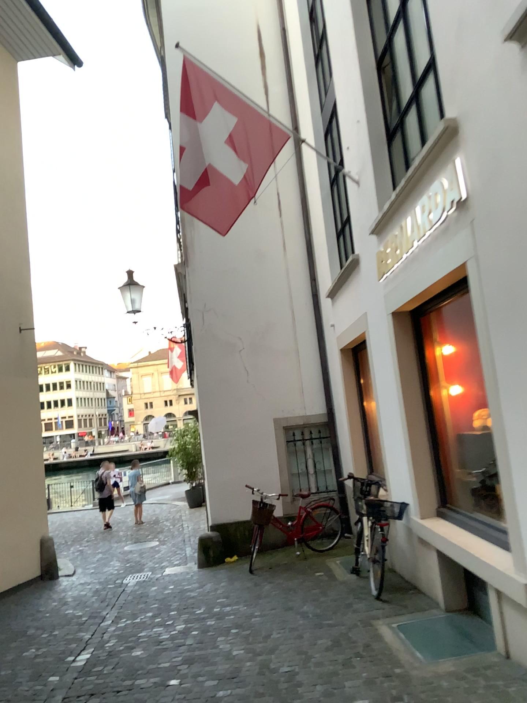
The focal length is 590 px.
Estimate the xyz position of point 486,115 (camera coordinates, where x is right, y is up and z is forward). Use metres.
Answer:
(1.21, 1.23, 3.16)

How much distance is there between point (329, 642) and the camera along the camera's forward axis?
14.6 ft

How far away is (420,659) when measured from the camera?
3.93m

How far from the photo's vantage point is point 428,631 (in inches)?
170

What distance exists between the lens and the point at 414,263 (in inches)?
176

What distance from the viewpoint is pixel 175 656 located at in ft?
15.4

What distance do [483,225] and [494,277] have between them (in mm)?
306

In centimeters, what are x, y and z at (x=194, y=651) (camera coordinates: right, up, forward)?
(-55, -248, 473)

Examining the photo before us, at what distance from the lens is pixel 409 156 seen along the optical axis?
4.93 m

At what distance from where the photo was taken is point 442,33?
12.2 feet

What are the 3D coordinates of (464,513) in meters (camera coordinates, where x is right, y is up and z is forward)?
(1.55, -1.30, 4.49)

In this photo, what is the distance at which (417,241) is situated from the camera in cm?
438

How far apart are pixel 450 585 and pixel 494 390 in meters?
1.98

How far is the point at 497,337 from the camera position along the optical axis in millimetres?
3393
